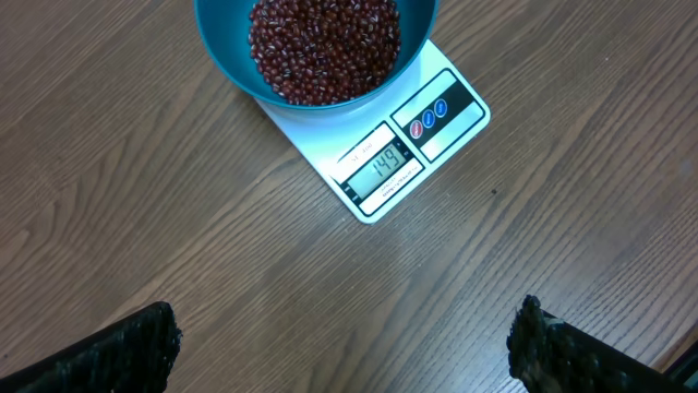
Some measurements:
Give the pixel coordinates of any small dark red-brown beans. Format: JSON -> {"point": [325, 49]}
Are the camera and the flat white rectangular scale at column 404, row 142 more than 200 millimetres apart? Format: JSON -> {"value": true}
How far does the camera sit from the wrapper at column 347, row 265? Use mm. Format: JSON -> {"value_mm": null}
